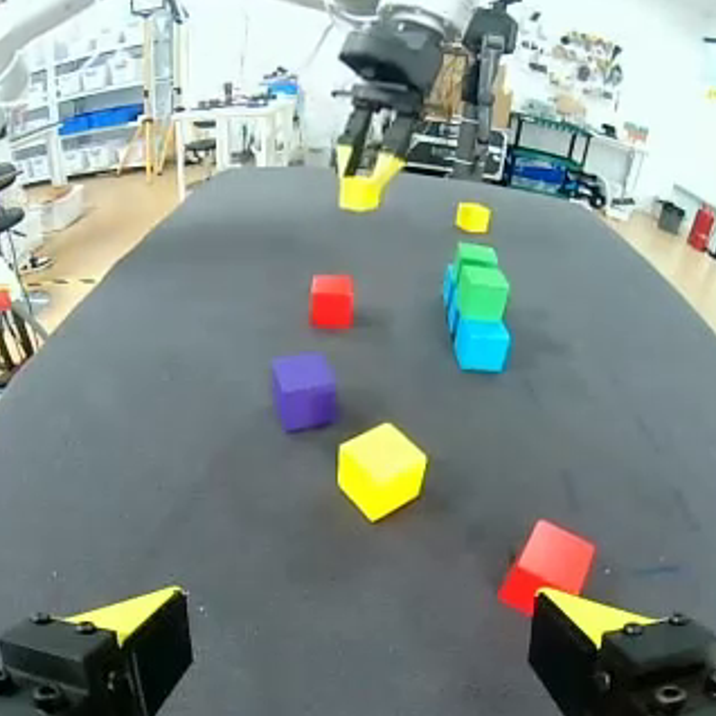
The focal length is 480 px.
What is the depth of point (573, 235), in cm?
61.6
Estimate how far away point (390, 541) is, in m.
0.22
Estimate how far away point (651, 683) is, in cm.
5.8
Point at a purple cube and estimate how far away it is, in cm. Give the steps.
Pixel: (305, 388)
Edge pixels: (299, 354), (311, 427)
Span in the image = sqrt((311 - 299)^2 + (427 - 354)^2) = 74 px
True span ≈ 4.2 cm
Distance = focal length * true span / span in the image = 480 * 4.2 / 74 = 27.2 cm
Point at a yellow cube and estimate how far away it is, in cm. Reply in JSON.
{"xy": [379, 462], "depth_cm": 21.7}
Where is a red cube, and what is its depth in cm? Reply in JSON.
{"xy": [555, 559], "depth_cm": 18.5}
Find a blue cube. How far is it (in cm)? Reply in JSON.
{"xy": [480, 343], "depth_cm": 31.7}
